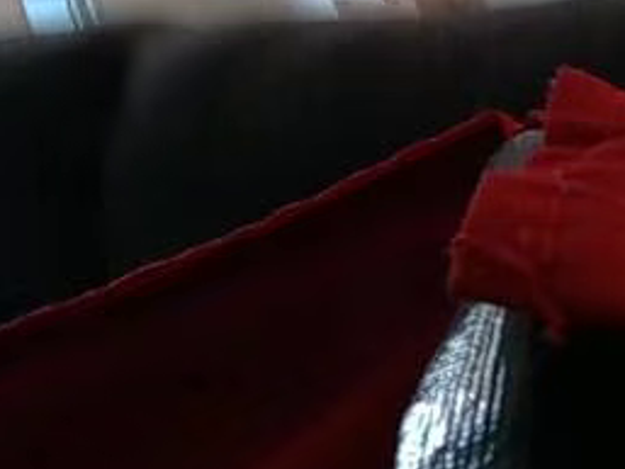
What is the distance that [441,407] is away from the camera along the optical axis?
62 mm

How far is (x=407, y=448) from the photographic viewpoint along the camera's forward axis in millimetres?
62

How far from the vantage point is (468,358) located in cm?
6.2

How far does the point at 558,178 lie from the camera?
2.55 inches

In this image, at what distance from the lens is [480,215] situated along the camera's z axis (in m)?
0.064

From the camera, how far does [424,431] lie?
0.200ft

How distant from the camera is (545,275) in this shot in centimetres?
6.0

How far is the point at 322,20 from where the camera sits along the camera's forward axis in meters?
0.590
